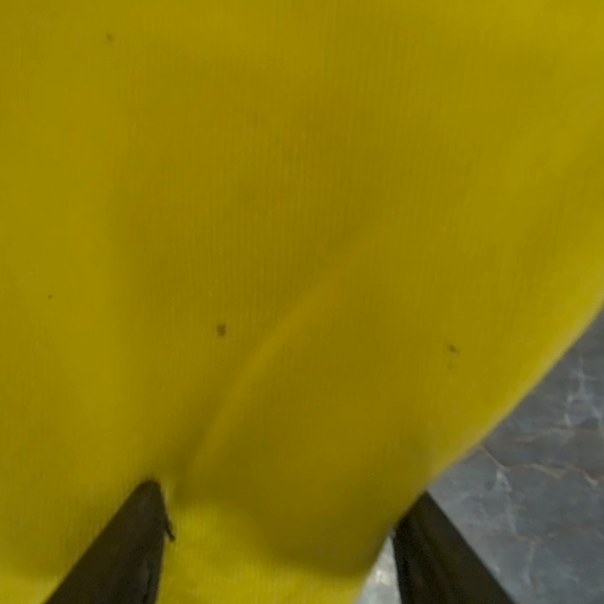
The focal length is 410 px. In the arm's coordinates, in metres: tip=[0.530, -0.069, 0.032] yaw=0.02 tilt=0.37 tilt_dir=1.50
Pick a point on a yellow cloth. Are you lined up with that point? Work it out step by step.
Yellow cloth: pixel (204, 229)
Spot straight below the gripper: (265, 481)
Gap right in the picture ≈ -0.013 m
Gap up in the picture ≈ 0.060 m
Picture right, in the arm's axes = (cos(yaw), sin(yaw)) = (cos(0.02), sin(0.02)) = (1.000, 0.020)
Picture up, in the arm's axes = (-sin(yaw), cos(yaw)) = (-0.020, 1.000)
Move = gap right × picture right + gap up × picture up = -0.013 × (1.000, 0.020) + 0.060 × (-0.020, 1.000) = (-0.014, 0.060) m
New position = tip + move = (0.530, -0.069) + (-0.014, 0.060) = (0.516, -0.009) m
Length of the move = √((-0.014)² + 0.060²) = 0.062 m
Lined up (within 0.02 m)? 0.062 ≥ 0.02, so no
